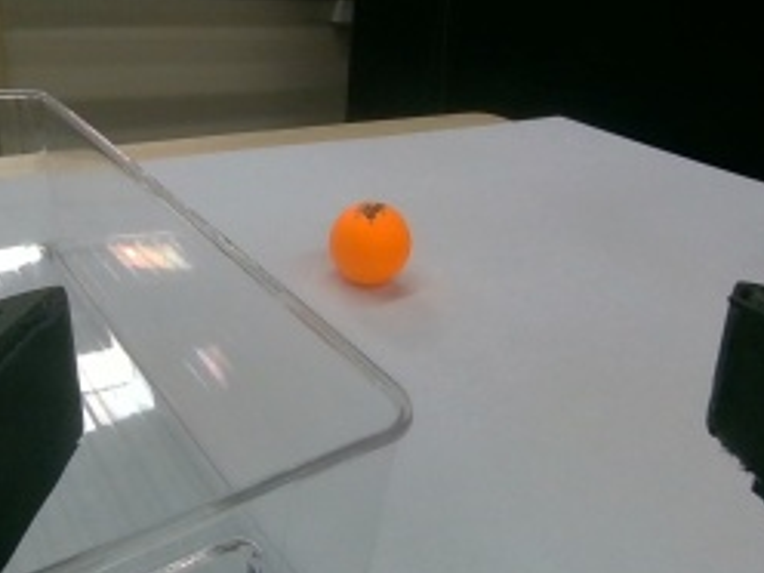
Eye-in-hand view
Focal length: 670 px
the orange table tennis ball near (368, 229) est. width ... 3.6 cm.
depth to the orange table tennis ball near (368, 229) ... 31.1 cm.
